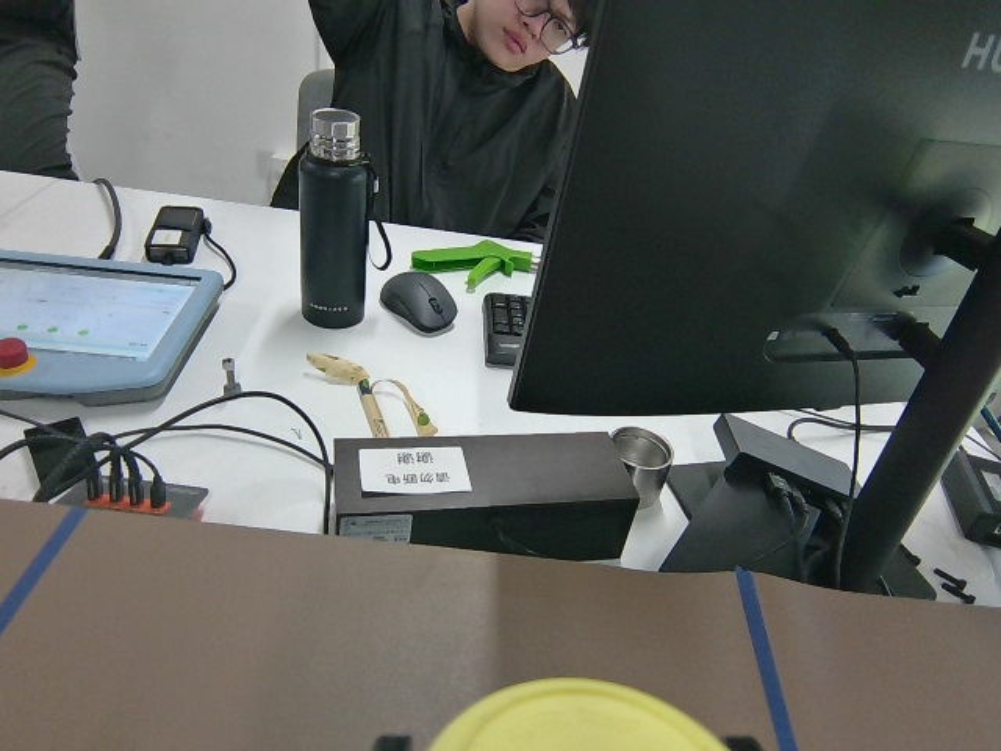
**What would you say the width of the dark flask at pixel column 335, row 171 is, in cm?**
6.8 cm

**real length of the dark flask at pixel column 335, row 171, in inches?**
9.0 in

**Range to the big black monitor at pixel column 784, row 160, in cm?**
41.6 cm

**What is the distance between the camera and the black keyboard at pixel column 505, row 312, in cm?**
84.7 cm

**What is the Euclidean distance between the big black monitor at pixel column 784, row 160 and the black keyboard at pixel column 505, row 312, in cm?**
46.2 cm

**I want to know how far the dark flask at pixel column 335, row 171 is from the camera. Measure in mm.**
710 mm

